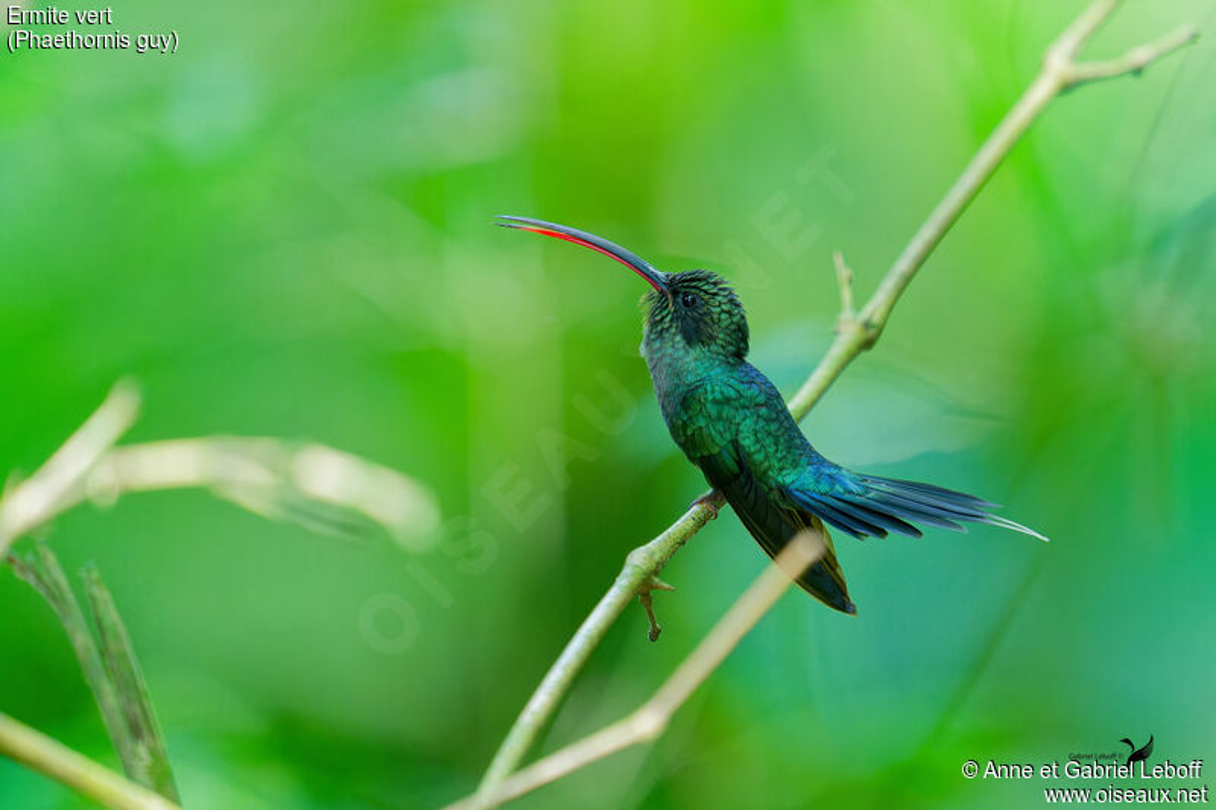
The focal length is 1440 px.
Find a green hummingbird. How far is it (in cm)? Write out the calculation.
Position in the image: (763, 426)
Opposite edges: (503, 216), (1041, 535)
Size in pixels = sqrt((1041 - 503)^2 + (535 - 216)^2) = 625 px
True size ≈ 13.8 cm
Distance = focal length * true size / size in pixels = 1440 * 13.8 / 625 = 31.8 cm
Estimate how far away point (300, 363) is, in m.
0.426
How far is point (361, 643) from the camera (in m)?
0.421
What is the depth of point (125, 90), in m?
0.375
